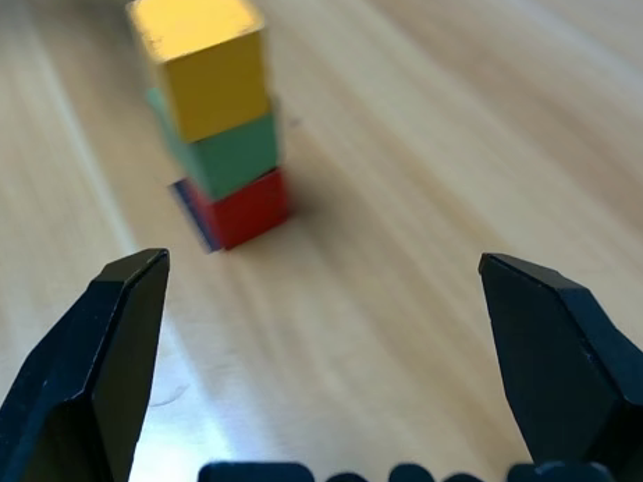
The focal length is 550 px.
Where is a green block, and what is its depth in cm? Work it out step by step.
Location: (226, 160)
Endpoints: (165, 139), (276, 163)
Span in pixels = sqrt((276 - 165)^2 + (163 - 139)^2) = 114 px
Real span: about 5.1 cm
Depth = focal length * real span / span in pixels = 550 * 5.1 / 114 = 24.6 cm
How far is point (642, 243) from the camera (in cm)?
26.0
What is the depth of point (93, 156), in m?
0.321
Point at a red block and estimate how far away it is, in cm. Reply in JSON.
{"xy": [245, 215], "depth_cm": 26.3}
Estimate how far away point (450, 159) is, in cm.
30.1
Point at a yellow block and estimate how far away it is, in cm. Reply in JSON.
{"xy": [198, 28], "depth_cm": 19.3}
